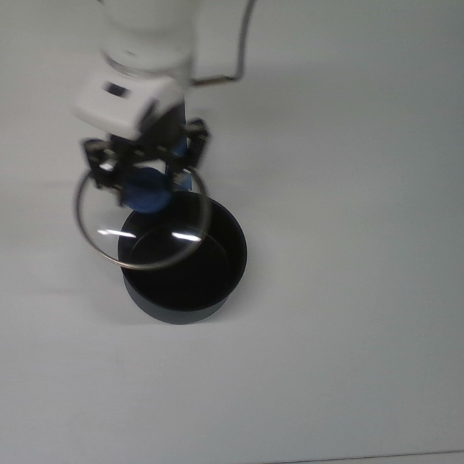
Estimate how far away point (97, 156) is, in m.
0.65
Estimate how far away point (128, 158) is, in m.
0.66
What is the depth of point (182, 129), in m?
0.65
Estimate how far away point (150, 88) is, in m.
0.54
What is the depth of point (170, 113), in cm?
59.1
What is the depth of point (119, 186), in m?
0.69
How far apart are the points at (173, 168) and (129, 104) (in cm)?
17.2
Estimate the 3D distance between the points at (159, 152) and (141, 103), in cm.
12.5
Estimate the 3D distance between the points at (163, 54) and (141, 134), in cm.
10.1
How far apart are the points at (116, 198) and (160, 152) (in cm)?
9.4
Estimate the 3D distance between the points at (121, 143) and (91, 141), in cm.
3.5
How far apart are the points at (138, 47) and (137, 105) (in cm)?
4.9
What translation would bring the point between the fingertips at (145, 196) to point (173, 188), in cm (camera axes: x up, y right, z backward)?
0.9, 3.3, 1.5
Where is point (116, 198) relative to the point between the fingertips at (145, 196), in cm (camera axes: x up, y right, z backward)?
-0.3, -3.4, 2.1
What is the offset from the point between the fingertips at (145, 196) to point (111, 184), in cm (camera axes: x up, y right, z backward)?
1.2, -3.9, 4.5
